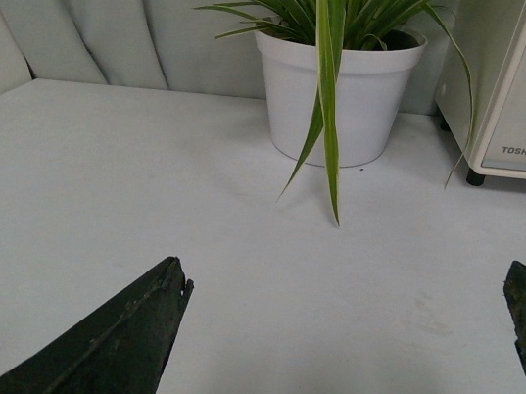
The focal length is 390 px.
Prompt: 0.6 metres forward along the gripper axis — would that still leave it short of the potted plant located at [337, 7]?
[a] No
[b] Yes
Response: [a] No

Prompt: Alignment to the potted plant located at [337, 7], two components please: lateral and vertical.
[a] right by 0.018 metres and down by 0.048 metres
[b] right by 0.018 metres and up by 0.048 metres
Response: [b] right by 0.018 metres and up by 0.048 metres

